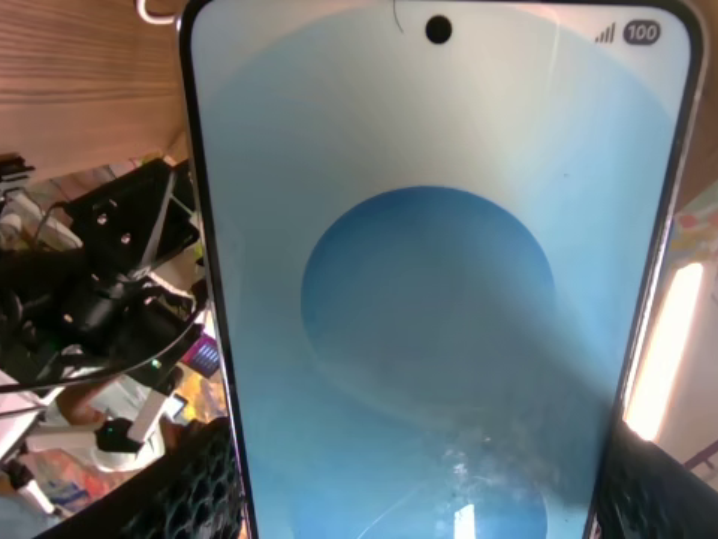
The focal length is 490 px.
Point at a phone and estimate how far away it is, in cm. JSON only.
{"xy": [439, 141], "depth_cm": 6.8}
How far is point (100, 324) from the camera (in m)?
0.436
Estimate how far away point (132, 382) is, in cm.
47.6
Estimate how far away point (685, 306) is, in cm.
223.0
